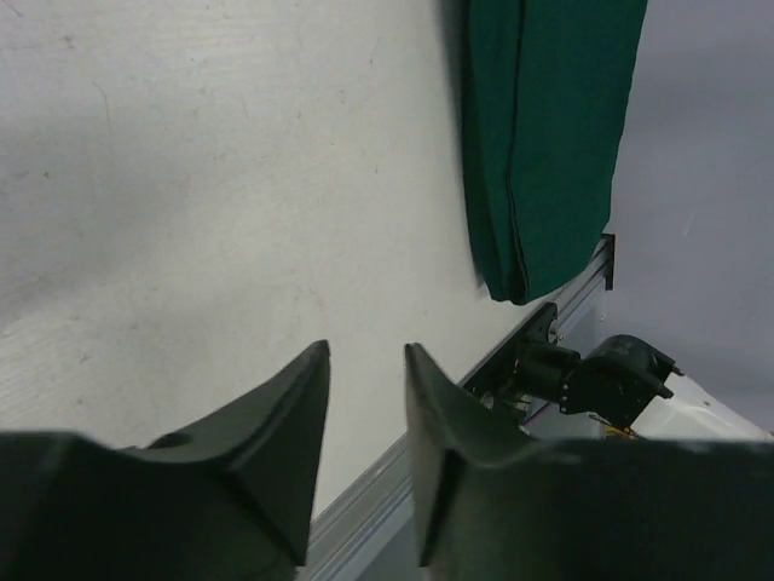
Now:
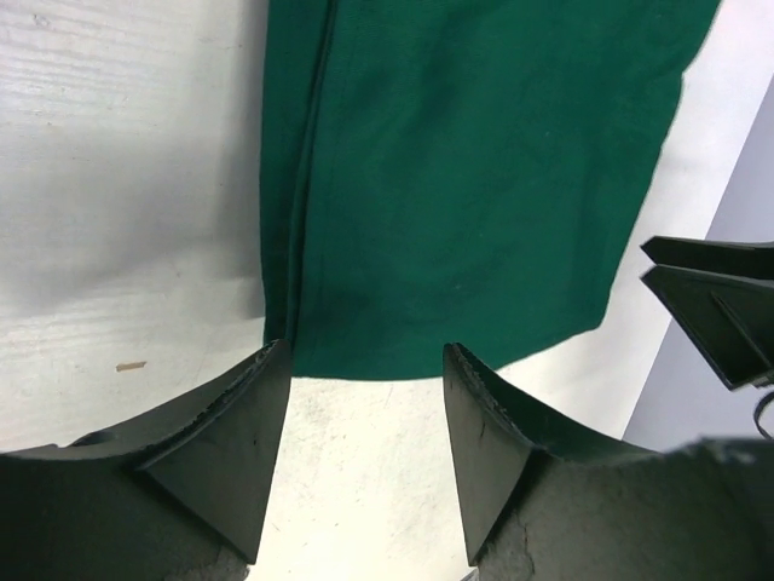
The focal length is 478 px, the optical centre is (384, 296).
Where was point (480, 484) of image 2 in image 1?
on the gripper
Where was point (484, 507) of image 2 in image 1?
on the gripper
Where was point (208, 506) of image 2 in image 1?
on the gripper
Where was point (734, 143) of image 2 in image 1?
out of view
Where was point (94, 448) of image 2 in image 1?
on the gripper
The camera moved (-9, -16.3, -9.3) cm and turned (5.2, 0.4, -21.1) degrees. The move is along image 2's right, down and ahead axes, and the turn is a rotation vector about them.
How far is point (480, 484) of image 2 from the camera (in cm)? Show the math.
Same point in image 1: it moves with the camera, so can't triangulate
Depth ~ 9.3 cm
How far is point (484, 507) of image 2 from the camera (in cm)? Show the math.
Same point in image 1: it moves with the camera, so can't triangulate
Depth ~ 8.9 cm
